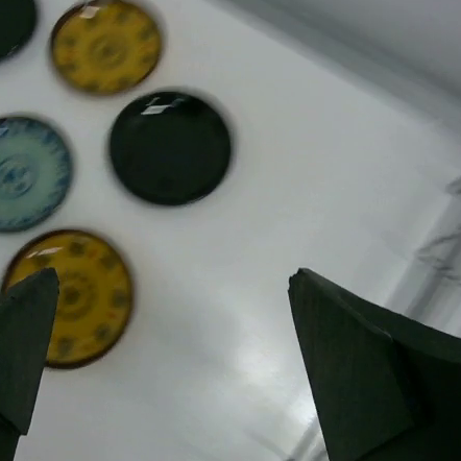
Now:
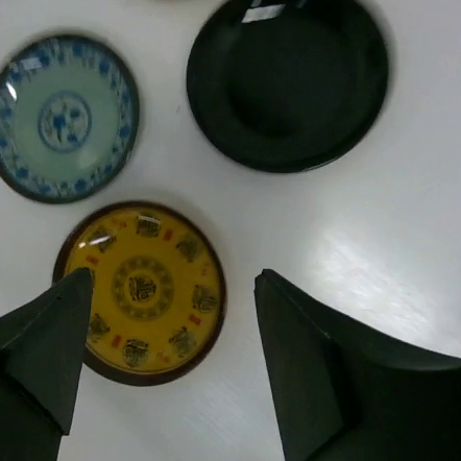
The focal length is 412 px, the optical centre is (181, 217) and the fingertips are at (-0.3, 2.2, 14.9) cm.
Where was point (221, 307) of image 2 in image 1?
[130, 304]
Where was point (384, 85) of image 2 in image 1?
[228, 153]
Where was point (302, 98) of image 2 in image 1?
[182, 160]
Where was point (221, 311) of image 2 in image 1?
[130, 307]
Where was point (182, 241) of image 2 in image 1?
[102, 257]
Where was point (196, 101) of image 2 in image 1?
[114, 161]
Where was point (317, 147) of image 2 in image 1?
[192, 189]
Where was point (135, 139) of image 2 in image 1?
[68, 187]
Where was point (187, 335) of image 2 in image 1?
[105, 328]
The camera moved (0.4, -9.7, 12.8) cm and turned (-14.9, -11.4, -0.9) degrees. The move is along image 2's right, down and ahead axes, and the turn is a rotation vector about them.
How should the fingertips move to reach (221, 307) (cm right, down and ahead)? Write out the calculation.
In image 1: (130, 304)
Lens distortion: small
Corrected for the turn = (130, 304) rotated by (14.9, 11.4, 0.9) degrees = (212, 195)
Parallax in y = 195 − 307 = -112 px
Pixels from centre = 195 − 217 = -22 px
Depth = (focal length × move down − pixels from centre × move ahead) / parallax = (412 × (-9.7) − (-22) × 12.8) / (-112) = (-3996.4 − (-281.6)) / (-112) = -3714.8 / (-112) = 33.2 cm
Right of the camera = (x − centre x) × depth / focal length = (221 − 181) × 33.2 / 412 = 3.2 cm
Down from the camera = (y − centre y) × depth / focal length = (307 − 217) × 33.2 / 412 = 7.3 cm
Offset = (right, down, depth) − fingertips = (3.2, 7.3, 33.2) − (-0.3, 2.2, 14.9) = (3.5, 5.1, 18.3) cm
Would closing now pinch that exact spot? no
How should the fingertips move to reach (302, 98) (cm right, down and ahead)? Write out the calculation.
In image 1: (182, 160)
Lens distortion: small
Corrected for the turn = (182, 160) rotated by (14.9, 11.4, 0.9) degrees = (271, 42)
Parallax in y = 42 − 98 = -56 px
Pixels from centre = 42 − 217 = -175 px
Depth = (focal length × move down − pixels from centre × move ahead) / parallax = (412 × (-9.7) − (-175) × 12.8) / (-56) = (-3996.4 − (-2240)) / (-56) = -1756.4 / (-56) = 31.4 cm
Right of the camera ≈ 9.3 cm
Down from the camera ≈ -9.2 cm
Offset = (right, down, depth) − fingertips = (9.3, -9.2, 31.4) − (-0.3, 2.2, 14.9) = (9.6, -11.4, 16.5) cm
Would closing now pinch that exact spot? no
